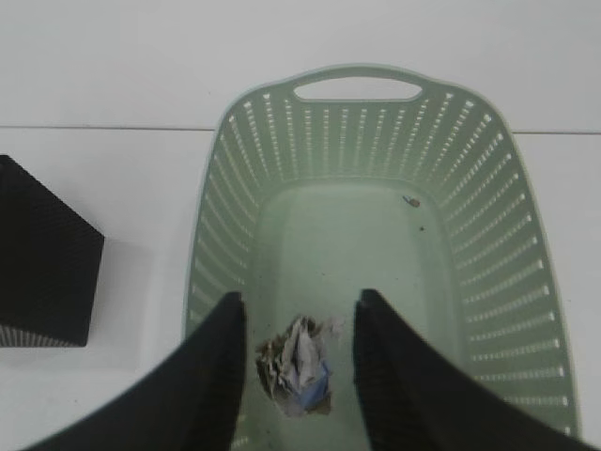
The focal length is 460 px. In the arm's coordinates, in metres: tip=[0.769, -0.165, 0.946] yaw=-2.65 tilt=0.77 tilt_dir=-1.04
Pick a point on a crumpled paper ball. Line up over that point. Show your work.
Crumpled paper ball: pixel (296, 376)
Spot straight below the gripper: (304, 341)
Error right in the image ≈ -0.005 m
Error up in the image ≈ -0.019 m
Image right, in the arm's axes = (cos(yaw), sin(yaw)) = (cos(-2.65), sin(-2.65)) = (-0.882, -0.472)
Image up, in the arm's axes = (-sin(yaw), cos(yaw)) = (0.472, -0.882)
Move = error right × image right + error up × image up = -0.005 × (-0.882, -0.472) + (-0.019) × (0.472, -0.882) = (-0.005, 0.019) m
Goal = tip + move = (0.769, -0.165) + (-0.005, 0.019) = (0.764, -0.146) m
Distance to move = √((-0.005)² + 0.019²) = 0.01965 m
Lined up before moving (within 0.02 m)? 0.01965 < 0.02, so yes
